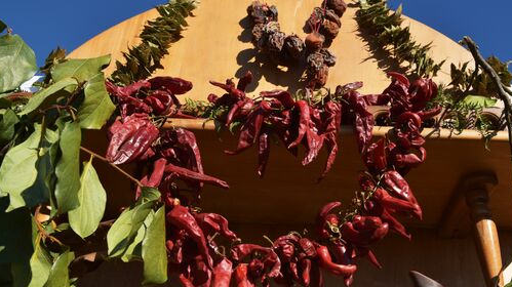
Input: What distance is the leafy branch at column 155, row 40 from the camera at in feet?
Output: ~7.7 ft
Input: how far is it the red chili pepper garland at column 291, row 127 to the leafy branch at column 155, row 40
(Unit: feet)
Output: ~1.8 ft
Input: How far away does the red chili pepper garland at column 291, row 127 sit from the point where this was shot in feet?
Output: ~6.2 ft
